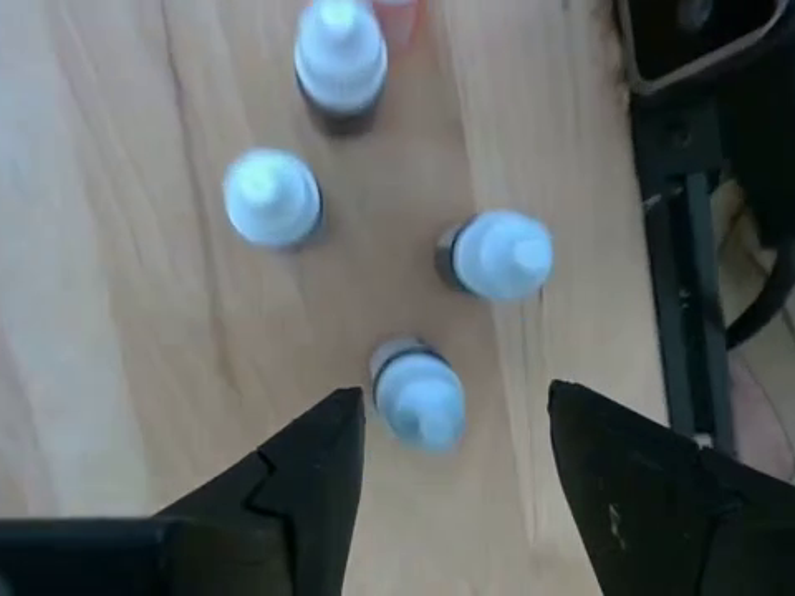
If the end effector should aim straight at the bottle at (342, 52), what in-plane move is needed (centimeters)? 2.1cm to the left / 6.5cm up.
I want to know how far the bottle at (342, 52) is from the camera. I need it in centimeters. 9.2cm.
